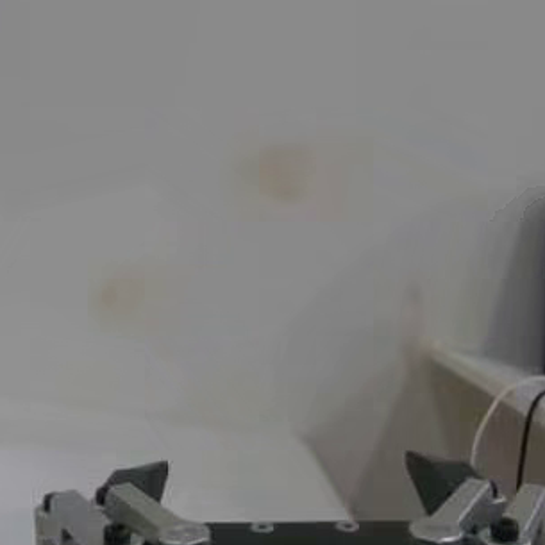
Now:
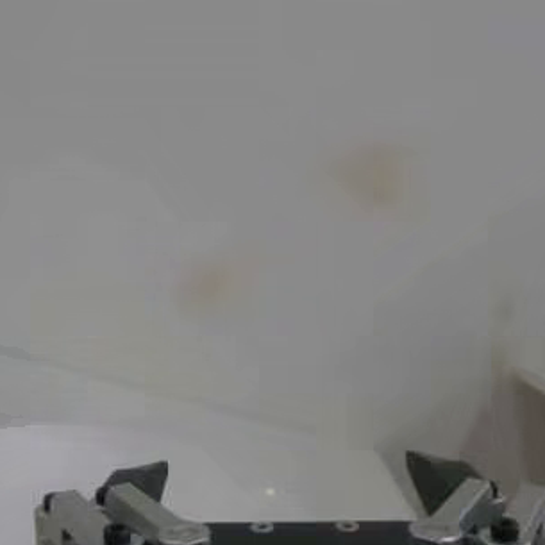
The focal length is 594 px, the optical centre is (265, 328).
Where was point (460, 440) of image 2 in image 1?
[381, 423]
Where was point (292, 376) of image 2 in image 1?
[213, 376]
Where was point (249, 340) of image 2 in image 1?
[167, 345]
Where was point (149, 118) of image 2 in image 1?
[44, 131]
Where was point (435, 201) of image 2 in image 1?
[337, 195]
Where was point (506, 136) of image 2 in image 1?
[399, 130]
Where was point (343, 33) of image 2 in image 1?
[234, 36]
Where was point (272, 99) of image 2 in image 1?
[169, 105]
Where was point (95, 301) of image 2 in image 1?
[5, 319]
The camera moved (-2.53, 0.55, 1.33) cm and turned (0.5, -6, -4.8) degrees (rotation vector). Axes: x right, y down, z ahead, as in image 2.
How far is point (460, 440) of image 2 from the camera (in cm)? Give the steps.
Match in image 1: (381, 423)
Lens distortion: small
With the camera's turn undone = (381, 423) rotated by (-0.5, 6, 4.8) degrees = (438, 443)
Parallax in x = 438 - 460 = -22 px
Pixels from centre = 438 - 265 = 173 px
Depth = (focal length * move right - pixels from centre * move ahead) / parallax = (594 * (-2.53) - 173 * 1.33) / (-22) = (-1502.82 - 230.09) / (-22) = -1732.91 / (-22) = 78.8 cm
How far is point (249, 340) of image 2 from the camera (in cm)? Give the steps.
Match in image 1: (167, 345)
Lens distortion: small
With the camera's turn undone = (167, 345) rotated by (-0.5, 6, 4.8) degrees = (229, 344)
Parallax in x = 229 - 249 = -20 px
Pixels from centre = 229 - 265 = -36 px
Depth = (focal length * move right - pixels from centre * move ahead) / parallax = (594 * (-2.53) - (-36) * 1.33) / (-20) = (-1502.82 - (-47.88)) / (-20) = -1454.94 / (-20) = 72.7 cm
